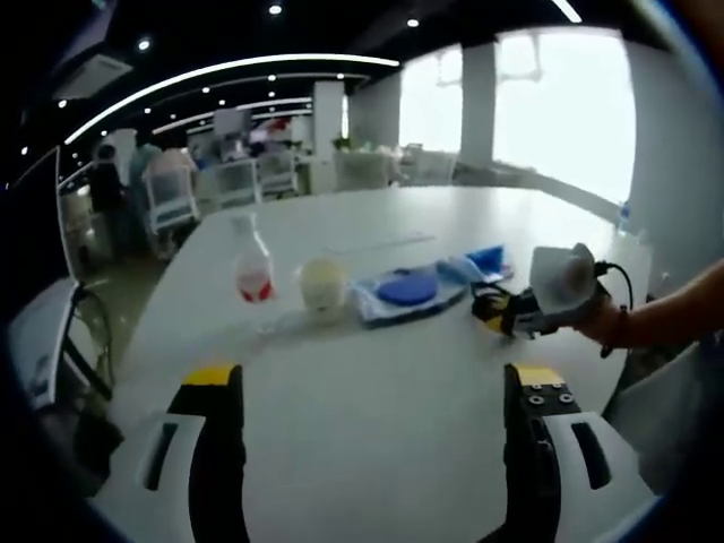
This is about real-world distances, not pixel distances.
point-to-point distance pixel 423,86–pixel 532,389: 4.375 meters
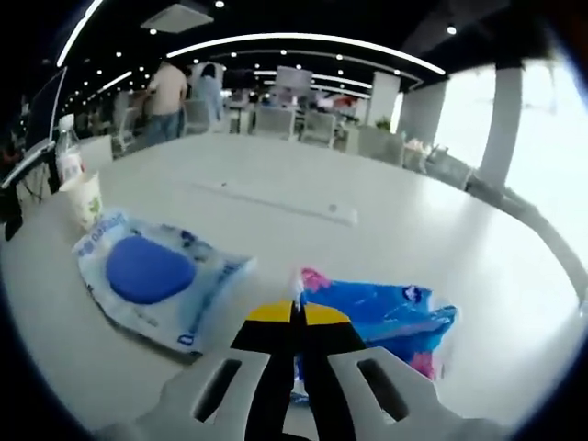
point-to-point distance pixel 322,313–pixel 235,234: 0.161 meters
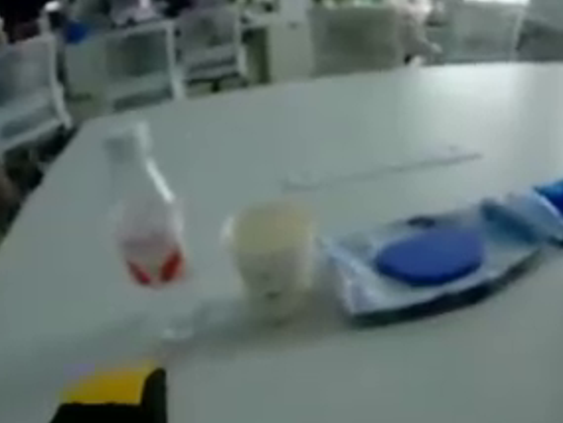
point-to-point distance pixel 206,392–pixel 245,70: 2.918 meters
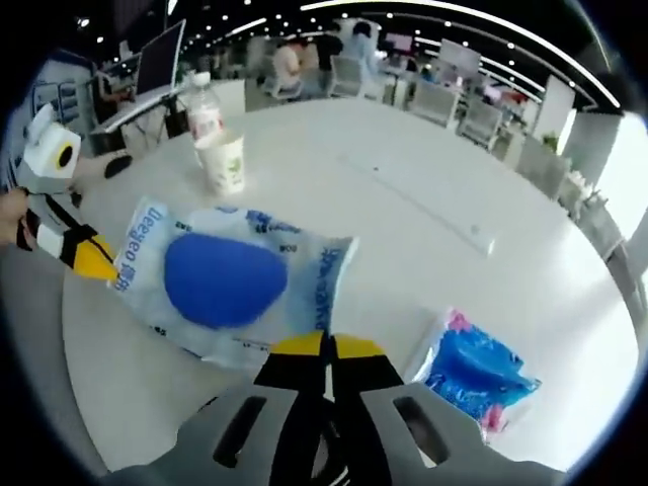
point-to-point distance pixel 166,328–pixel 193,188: 0.238 meters
